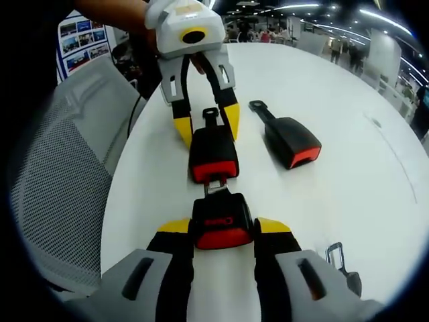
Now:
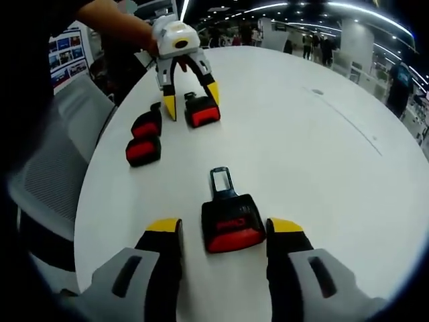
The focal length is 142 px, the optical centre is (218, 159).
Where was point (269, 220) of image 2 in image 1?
on the gripper
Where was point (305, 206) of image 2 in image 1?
[371, 268]
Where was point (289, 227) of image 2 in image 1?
on the gripper
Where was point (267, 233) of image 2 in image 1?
on the gripper
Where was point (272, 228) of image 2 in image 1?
on the gripper
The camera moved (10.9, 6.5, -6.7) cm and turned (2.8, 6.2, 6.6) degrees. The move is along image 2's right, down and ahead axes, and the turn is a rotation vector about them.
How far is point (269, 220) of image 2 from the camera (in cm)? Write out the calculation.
Same point in image 1: it moves with the camera, so can't triangulate
Depth ≈ 9.9 cm
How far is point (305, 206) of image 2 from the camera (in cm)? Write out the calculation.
Same point in image 1: (371, 268)
Lens distortion: too large to triangulate
Depth ≈ 12.2 cm
